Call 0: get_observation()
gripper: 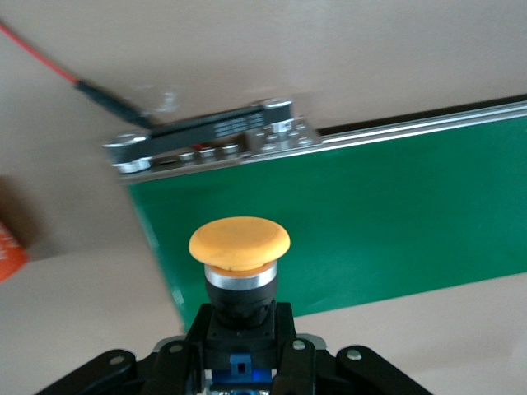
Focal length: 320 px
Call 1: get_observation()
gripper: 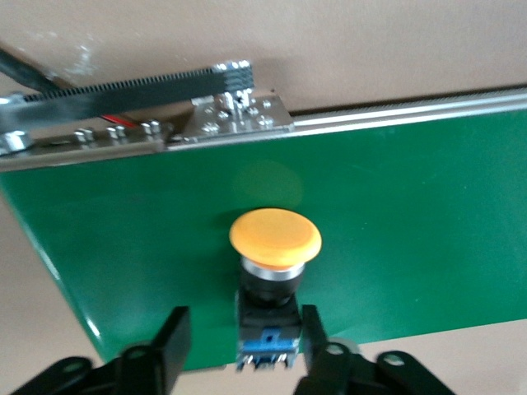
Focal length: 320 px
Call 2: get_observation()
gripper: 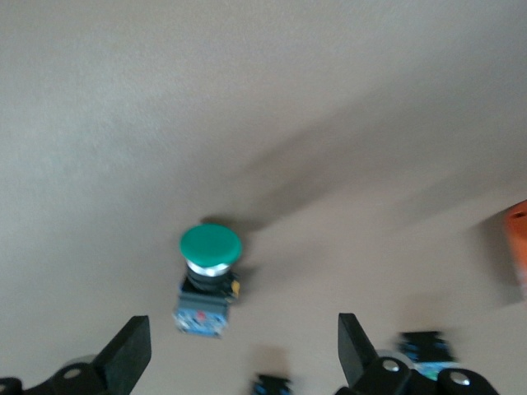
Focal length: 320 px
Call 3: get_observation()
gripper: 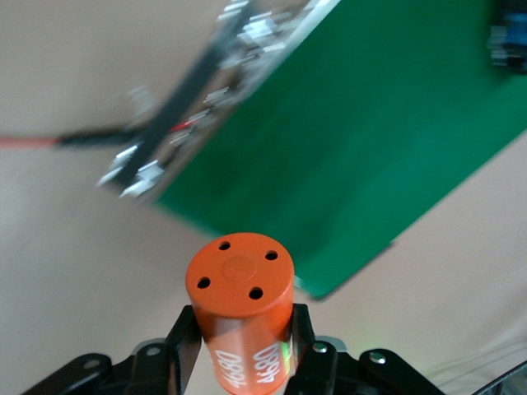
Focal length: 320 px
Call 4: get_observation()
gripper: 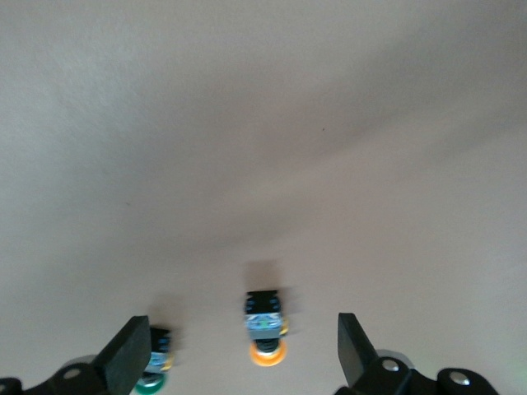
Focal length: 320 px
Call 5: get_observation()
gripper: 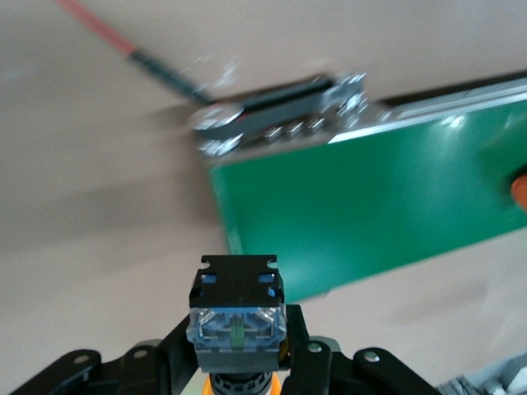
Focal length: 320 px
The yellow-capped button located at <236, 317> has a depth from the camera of 11.3 centimetres.
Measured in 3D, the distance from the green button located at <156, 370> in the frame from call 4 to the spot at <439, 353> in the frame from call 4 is 33.3 centimetres.
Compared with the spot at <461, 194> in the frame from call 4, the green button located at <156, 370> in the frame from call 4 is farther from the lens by 8.7 centimetres.
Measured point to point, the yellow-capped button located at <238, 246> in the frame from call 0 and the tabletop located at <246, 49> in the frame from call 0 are 17.1 centimetres apart.
